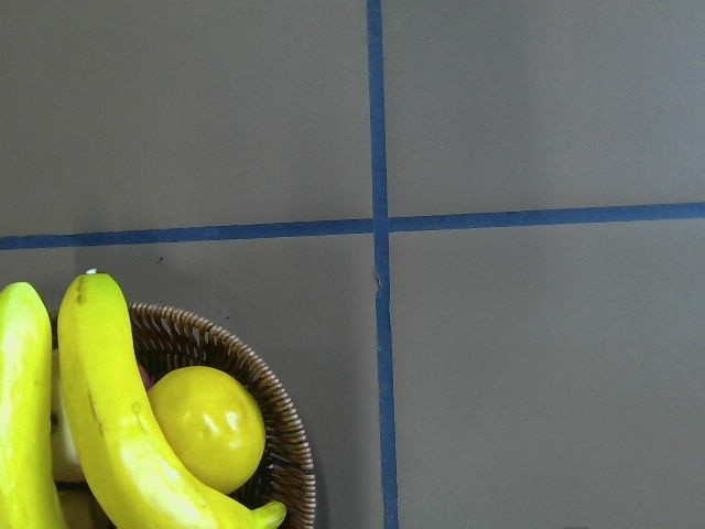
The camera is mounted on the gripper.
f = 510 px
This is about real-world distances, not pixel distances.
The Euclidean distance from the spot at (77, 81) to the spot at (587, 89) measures 37 cm.
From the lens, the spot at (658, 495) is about 33 cm away.
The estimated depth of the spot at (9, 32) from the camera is 39 cm.
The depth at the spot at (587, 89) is 34 cm.
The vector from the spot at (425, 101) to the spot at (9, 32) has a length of 32 cm.
